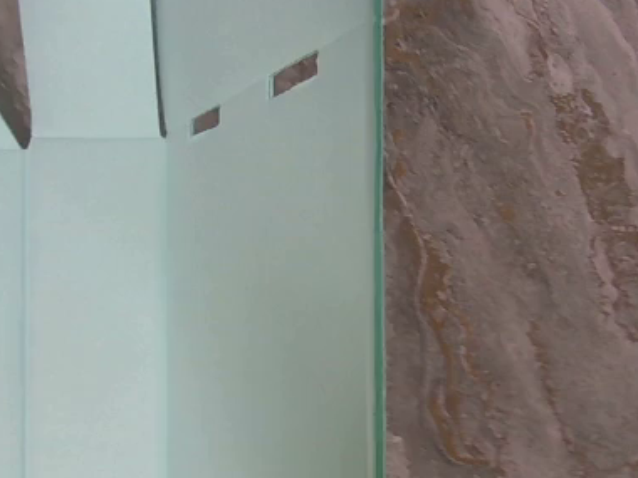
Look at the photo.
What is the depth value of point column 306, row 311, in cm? about 13.8 centimeters
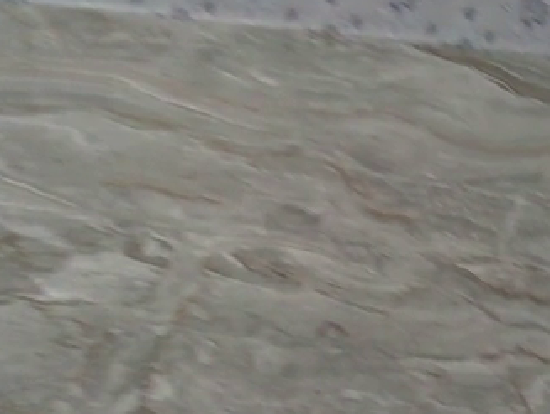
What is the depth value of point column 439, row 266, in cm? about 36.8 centimeters
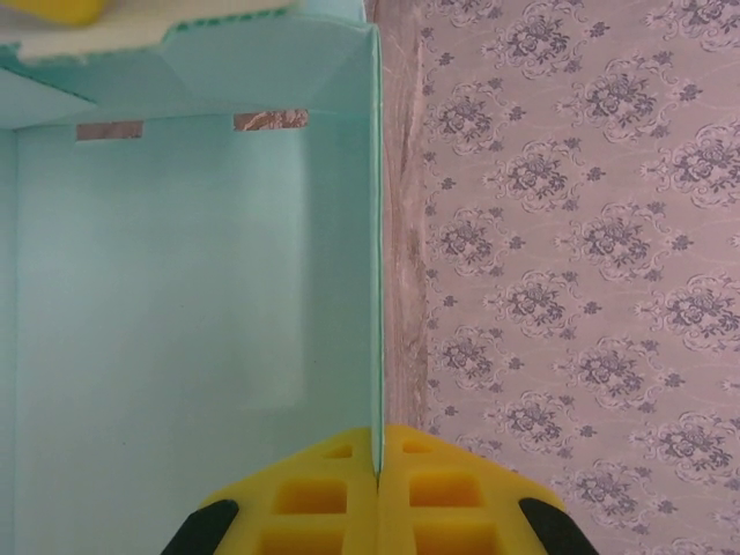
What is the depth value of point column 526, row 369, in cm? about 43.0 centimeters
